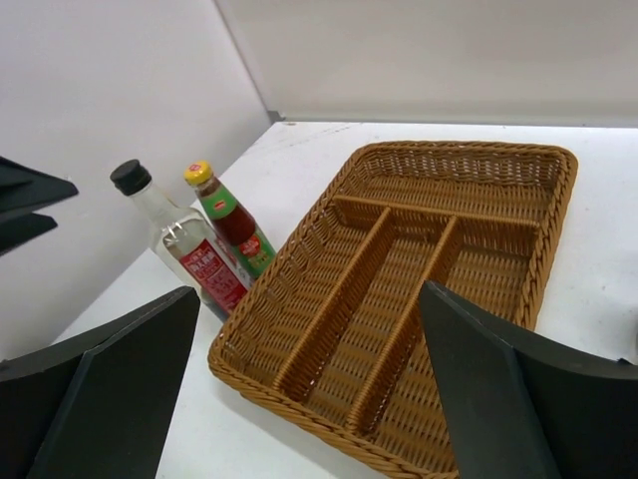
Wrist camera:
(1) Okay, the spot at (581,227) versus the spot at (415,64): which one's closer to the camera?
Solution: The spot at (581,227).
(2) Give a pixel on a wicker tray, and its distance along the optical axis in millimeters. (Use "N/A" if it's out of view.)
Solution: (560,200), 390 millimeters
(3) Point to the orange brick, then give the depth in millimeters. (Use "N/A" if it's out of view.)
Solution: N/A
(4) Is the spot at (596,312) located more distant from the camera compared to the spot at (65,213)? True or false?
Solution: False.
